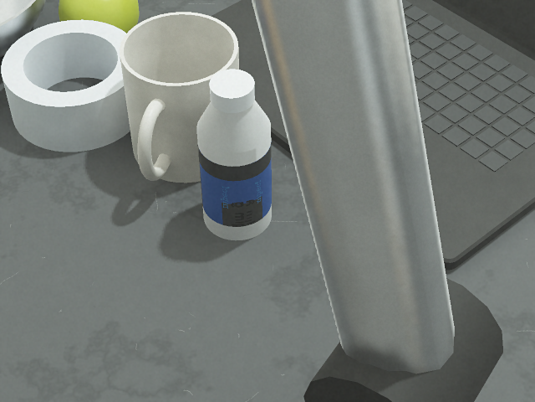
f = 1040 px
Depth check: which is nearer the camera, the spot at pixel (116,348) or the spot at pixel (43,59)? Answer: The spot at pixel (116,348).
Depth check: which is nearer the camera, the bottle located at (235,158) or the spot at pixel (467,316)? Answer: The spot at pixel (467,316).
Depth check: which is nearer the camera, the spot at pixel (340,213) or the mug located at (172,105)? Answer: The spot at pixel (340,213).
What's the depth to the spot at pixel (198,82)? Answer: 29.1 inches.
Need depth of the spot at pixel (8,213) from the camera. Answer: 31.0 inches.
